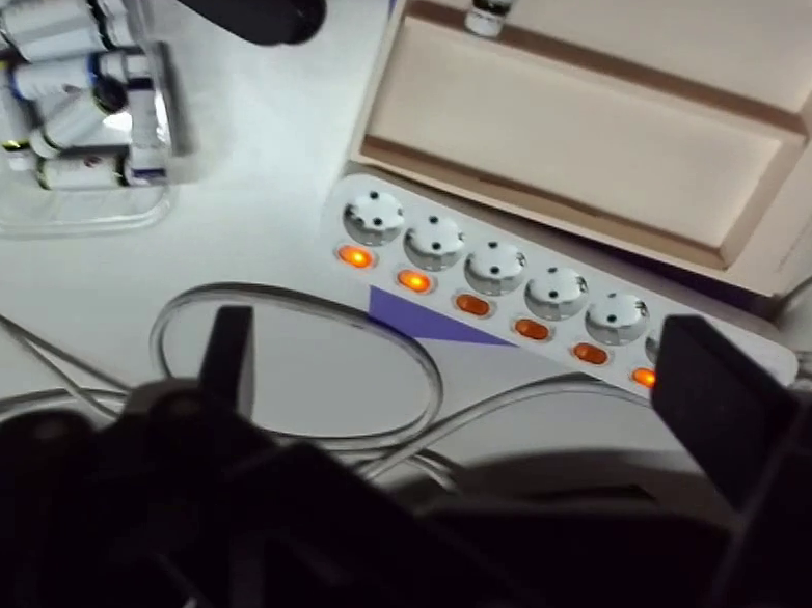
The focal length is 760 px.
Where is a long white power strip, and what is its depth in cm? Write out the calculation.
Pixel: (491, 270)
Opposite edges: (534, 353), (579, 243)
Span in the image = √((579 − 534)² + (353 − 243)²) = 119 px
True span ≈ 7.9 cm
Distance = focal length × true span ÷ span in the image = 760 × 7.9 ÷ 119 = 50.5 cm
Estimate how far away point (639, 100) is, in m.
0.461
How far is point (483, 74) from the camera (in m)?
0.467
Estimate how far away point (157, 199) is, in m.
0.543
